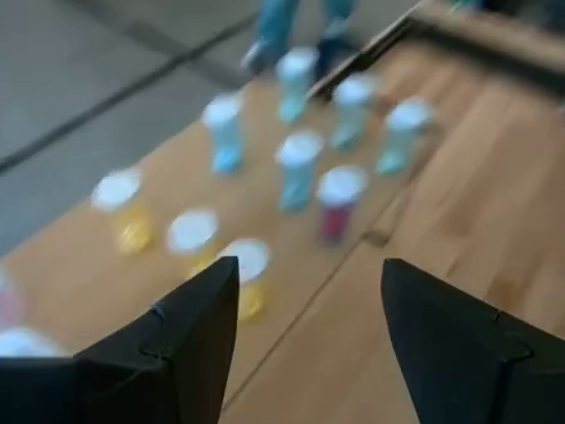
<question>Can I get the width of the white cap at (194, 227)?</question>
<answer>3.0 cm.</answer>
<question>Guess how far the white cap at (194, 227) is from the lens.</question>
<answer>25.1 cm.</answer>
